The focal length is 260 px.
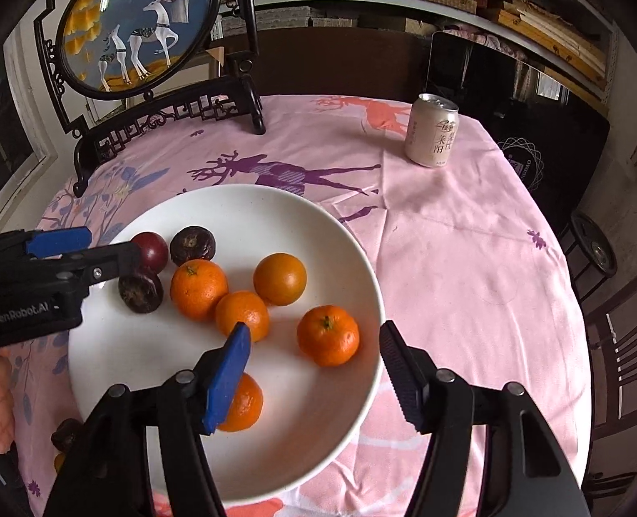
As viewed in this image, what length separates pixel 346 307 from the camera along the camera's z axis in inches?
6.71

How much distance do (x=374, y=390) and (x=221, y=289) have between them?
0.385ft

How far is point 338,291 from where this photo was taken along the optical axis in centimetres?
17.9

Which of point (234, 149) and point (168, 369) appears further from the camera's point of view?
point (234, 149)

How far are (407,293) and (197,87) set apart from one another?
439 mm

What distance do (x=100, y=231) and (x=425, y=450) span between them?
1.360 feet

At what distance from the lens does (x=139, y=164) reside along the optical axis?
1.081 feet

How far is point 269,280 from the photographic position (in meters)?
0.17

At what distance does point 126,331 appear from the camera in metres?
0.17

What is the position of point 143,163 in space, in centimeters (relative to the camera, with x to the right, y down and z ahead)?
(-29.2, -16.0, 33.3)

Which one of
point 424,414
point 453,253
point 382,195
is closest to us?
point 424,414

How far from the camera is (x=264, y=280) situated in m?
0.17

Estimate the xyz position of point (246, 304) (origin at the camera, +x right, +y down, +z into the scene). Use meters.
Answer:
(-0.044, 0.028, 0.152)

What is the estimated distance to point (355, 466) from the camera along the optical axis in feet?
0.40

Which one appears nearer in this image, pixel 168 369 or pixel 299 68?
pixel 168 369

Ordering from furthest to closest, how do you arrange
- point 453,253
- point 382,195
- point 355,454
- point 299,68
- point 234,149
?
1. point 299,68
2. point 234,149
3. point 382,195
4. point 453,253
5. point 355,454

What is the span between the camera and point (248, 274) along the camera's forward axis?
201 mm

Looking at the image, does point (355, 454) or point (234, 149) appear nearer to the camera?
point (355, 454)

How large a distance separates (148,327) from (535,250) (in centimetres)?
38.7

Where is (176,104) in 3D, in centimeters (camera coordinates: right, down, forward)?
(-24.6, -26.9, 33.4)

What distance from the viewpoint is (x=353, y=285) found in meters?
0.17

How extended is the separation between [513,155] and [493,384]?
107.7 cm

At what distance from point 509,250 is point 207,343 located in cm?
29.0
